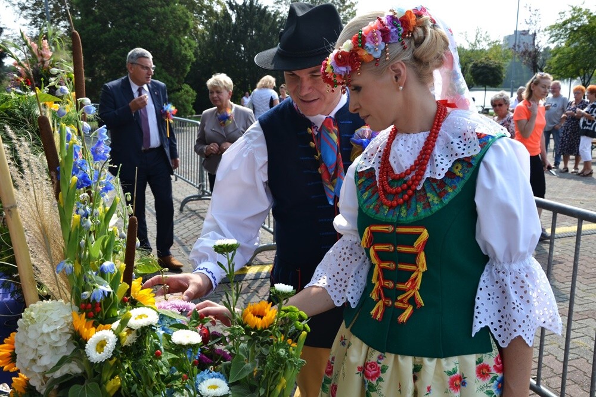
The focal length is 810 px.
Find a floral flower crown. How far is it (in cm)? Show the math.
Location: (369, 45)
Edges: (323, 78), (423, 7)
Apparent span = sqrt((423 - 323)**2 + (78 - 7)**2) = 123 px
Physical span ~ 19.6 cm
Depth = focal length * physical span / apparent span = 810 * 19.6 / 123 = 129.1 cm
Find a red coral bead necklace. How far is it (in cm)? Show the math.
Location: (413, 169)
Edges: (383, 203), (444, 105)
Apparent span = sqrt((444 - 383)**2 + (203 - 105)**2) = 115 px
Physical span ~ 18.8 cm
Depth = focal length * physical span / apparent span = 810 * 18.8 / 115 = 132.4 cm
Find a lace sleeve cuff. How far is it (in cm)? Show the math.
Location: (515, 302)
Edges: (480, 281), (560, 327)
Apparent span = sqrt((560 - 480)**2 + (327 - 281)**2) = 92 px
Physical span ~ 14.4 cm
Depth = focal length * physical span / apparent span = 810 * 14.4 / 92 = 126.8 cm
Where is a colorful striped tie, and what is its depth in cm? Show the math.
Location: (331, 159)
Edges: (328, 116), (332, 203)
Apparent span = sqrt((332 - 328)**2 + (203 - 116)**2) = 87 px
Physical span ~ 17.6 cm
Depth = focal length * physical span / apparent span = 810 * 17.6 / 87 = 163.9 cm
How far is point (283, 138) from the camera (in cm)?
164.6
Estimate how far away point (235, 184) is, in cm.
164.6
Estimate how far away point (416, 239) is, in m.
1.27
